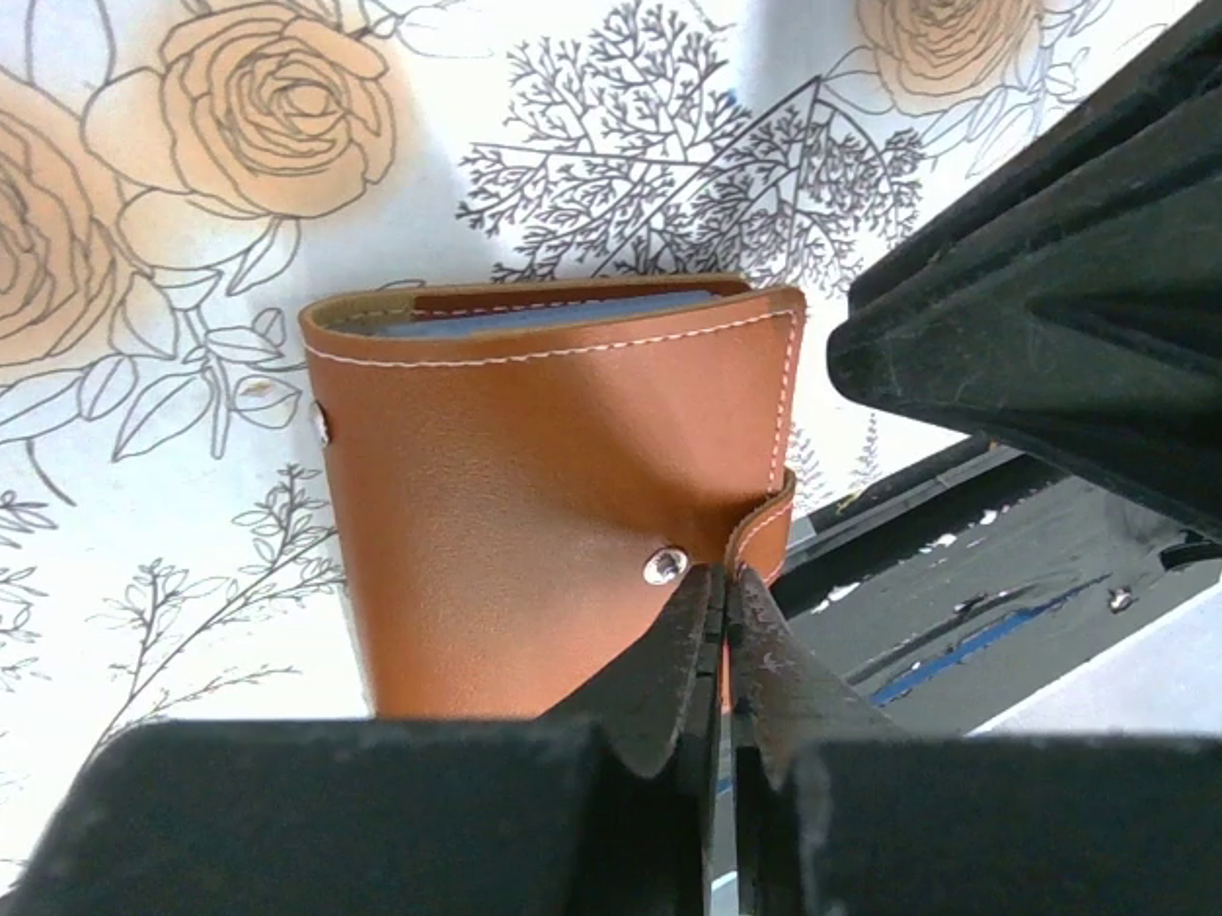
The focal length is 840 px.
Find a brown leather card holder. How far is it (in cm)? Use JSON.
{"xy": [550, 453], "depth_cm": 12.8}
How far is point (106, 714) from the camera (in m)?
0.14
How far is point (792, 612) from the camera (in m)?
0.22
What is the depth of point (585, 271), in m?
0.14
